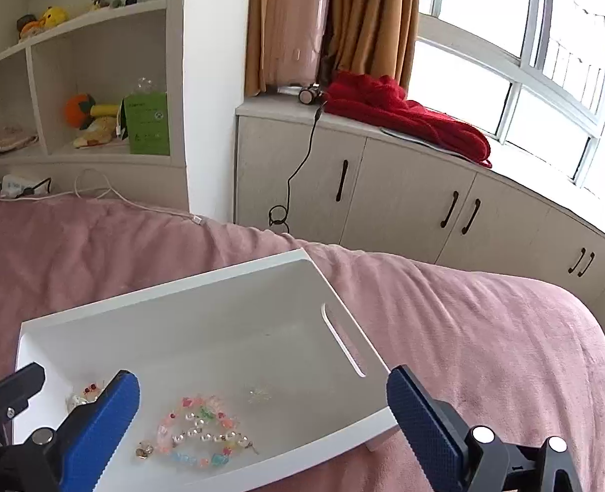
Pixel (428, 126) lies at roughly 77 cm from the camera.
The distance from the camera to pixel (322, 141) is 80 cm.
In this photo, of pixel (404, 466) and pixel (213, 364), the one closer to the camera is pixel (404, 466).
Pixel (523, 239) has a depth from the camera of 88 cm.
The camera sees pixel (291, 360) at a depth of 31 cm.
